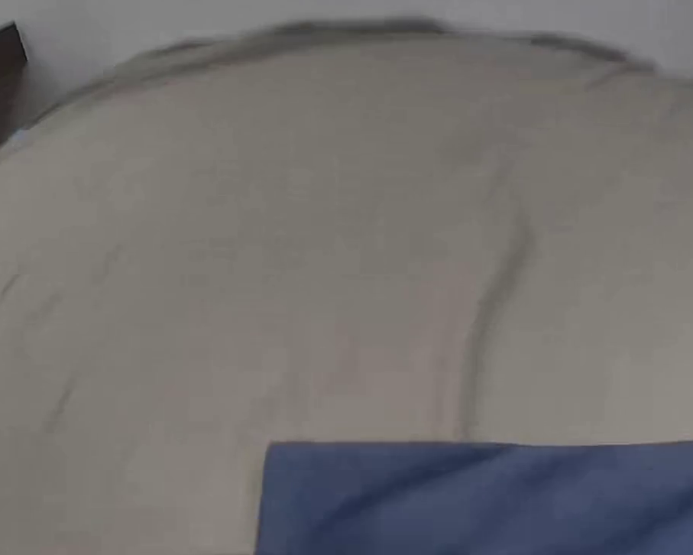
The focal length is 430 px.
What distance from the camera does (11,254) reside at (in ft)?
1.083

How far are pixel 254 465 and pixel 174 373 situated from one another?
7.1 centimetres

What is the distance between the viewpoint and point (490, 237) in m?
0.273

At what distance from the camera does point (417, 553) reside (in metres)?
0.133

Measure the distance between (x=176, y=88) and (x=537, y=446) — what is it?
0.696 m

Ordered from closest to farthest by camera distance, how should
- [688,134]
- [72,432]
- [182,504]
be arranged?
[182,504] < [72,432] < [688,134]

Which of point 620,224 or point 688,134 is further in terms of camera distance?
point 688,134

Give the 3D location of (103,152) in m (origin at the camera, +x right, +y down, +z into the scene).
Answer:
(-0.289, -0.164, 0.469)

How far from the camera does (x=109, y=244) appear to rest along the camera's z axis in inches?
12.23

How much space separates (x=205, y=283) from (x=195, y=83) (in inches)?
20.27

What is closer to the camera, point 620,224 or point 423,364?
point 423,364

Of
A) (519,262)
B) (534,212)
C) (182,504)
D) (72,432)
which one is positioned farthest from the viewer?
(534,212)

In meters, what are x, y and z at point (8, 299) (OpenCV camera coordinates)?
(-0.267, 0.002, 0.280)

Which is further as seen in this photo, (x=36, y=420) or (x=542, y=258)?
(x=542, y=258)

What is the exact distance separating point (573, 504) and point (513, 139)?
1.130 ft

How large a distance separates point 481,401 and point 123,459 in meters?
0.168

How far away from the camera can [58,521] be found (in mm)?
149

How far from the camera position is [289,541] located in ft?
0.460

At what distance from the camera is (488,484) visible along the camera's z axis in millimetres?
153

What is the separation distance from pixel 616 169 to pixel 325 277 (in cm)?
30.1

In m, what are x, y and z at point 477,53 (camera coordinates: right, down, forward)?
(0.214, -0.392, 0.675)

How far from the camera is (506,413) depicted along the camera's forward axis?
176 millimetres

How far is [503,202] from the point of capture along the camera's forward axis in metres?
0.306
